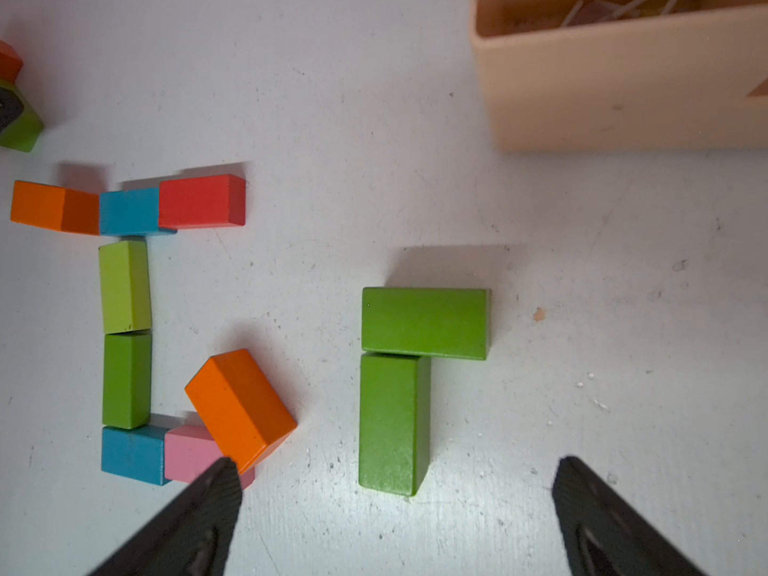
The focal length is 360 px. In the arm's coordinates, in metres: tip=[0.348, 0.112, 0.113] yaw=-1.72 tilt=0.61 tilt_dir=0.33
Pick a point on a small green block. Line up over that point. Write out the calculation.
Small green block: at (17, 138)
Going straight down, the gripper lands at: (461, 388)
Error right in the picture ≈ -0.373 m
Error up in the picture ≈ 0.170 m
Picture right, in the arm's axes = (cos(yaw), sin(yaw)) = (cos(-1.72), sin(-1.72)) = (-0.149, -0.989)
Picture up, in the arm's axes = (-sin(yaw), cos(yaw)) = (0.989, -0.149)
Move = error right × picture right + error up × picture up = -0.373 × (-0.149, -0.989) + 0.170 × (0.989, -0.149) = (0.224, 0.344) m
Goal = tip + move = (0.348, 0.112) + (0.224, 0.344) = (0.572, 0.456) m
Distance to move = √(0.224² + 0.344²) = 0.411 m
Already lined up (within 0.02 m)? 0.411 ≥ 0.02, so no
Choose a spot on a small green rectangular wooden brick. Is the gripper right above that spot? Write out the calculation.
Small green rectangular wooden brick: at (124, 256)
Going straight down, the gripper lands at: (461, 388)
Error right in the picture ≈ -0.234 m
Error up in the picture ≈ 0.072 m
Picture right, in the arm's axes = (cos(yaw), sin(yaw)) = (cos(-1.72), sin(-1.72)) = (-0.149, -0.989)
Picture up, in the arm's axes = (-sin(yaw), cos(yaw)) = (0.989, -0.149)
Move = error right × picture right + error up × picture up = -0.234 × (-0.149, -0.989) + 0.072 × (0.989, -0.149) = (0.106, 0.221) m
Goal = tip + move = (0.348, 0.112) + (0.106, 0.221) = (0.454, 0.333) m
Distance to move = √(0.106² + 0.221²) = 0.245 m
Lined up (within 0.02 m)? 0.245 ≥ 0.02, so no
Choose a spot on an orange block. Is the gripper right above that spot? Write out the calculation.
Orange block: at (245, 416)
Going straight down, the gripper lands at: (461, 388)
Error right in the picture ≈ -0.117 m
Error up in the picture ≈ -0.018 m
Picture right, in the arm's axes = (cos(yaw), sin(yaw)) = (cos(-1.72), sin(-1.72)) = (-0.149, -0.989)
Picture up, in the arm's axes = (-sin(yaw), cos(yaw)) = (0.989, -0.149)
Move = error right × picture right + error up × picture up = -0.117 × (-0.149, -0.989) + (-0.018) × (0.989, -0.149) = (0.000, 0.118) m
Goal = tip + move = (0.348, 0.112) + (0.000, 0.118) = (0.348, 0.230) m
Distance to move = √(0.000² + 0.118²) = 0.118 m
Lined up (within 0.02 m)? 0.118 ≥ 0.02, so no
